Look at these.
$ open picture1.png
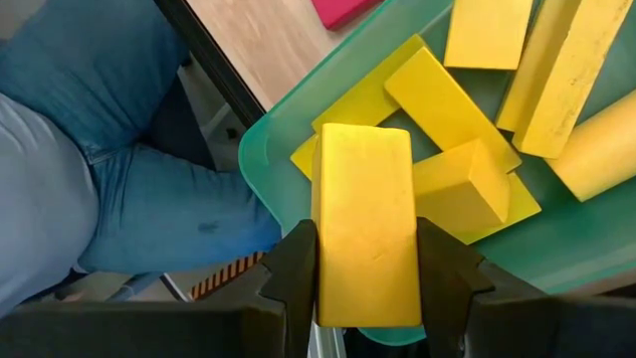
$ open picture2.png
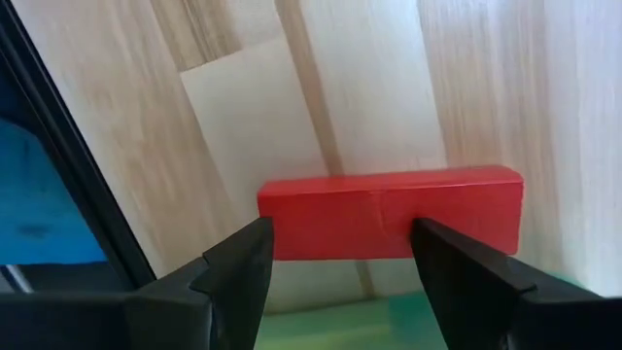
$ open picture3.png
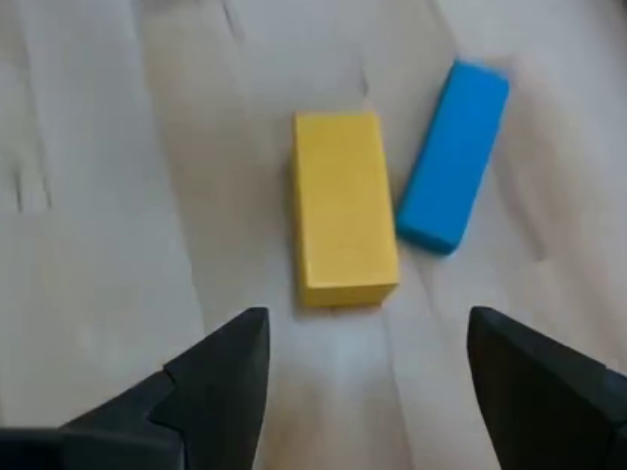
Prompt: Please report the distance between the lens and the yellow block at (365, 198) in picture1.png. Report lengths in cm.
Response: 9.6 centimetres

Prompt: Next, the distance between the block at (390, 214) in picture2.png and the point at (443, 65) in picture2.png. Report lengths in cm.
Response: 5.1 centimetres

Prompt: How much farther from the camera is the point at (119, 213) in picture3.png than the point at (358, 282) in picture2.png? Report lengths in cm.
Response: 5.0 centimetres

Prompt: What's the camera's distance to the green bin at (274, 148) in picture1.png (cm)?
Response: 18.0 centimetres

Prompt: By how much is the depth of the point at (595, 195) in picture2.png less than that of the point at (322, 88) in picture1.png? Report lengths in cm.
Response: 5.5 centimetres

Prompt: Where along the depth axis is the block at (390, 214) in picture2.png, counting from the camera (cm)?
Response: 10.7 centimetres

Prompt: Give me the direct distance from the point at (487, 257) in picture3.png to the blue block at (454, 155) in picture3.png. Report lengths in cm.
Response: 4.1 centimetres

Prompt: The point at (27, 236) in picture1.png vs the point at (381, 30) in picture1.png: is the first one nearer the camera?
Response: no

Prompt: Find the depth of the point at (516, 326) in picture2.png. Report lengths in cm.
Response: 5.8 centimetres

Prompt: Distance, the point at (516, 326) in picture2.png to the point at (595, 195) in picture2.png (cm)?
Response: 8.2 centimetres

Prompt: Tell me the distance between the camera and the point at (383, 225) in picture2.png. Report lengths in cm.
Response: 10.8 centimetres

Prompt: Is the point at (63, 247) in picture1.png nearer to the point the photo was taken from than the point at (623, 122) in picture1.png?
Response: no

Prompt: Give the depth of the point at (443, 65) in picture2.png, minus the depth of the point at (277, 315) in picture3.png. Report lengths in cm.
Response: -7.5 centimetres

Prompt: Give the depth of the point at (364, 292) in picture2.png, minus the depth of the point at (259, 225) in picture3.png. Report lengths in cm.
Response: -5.0 centimetres

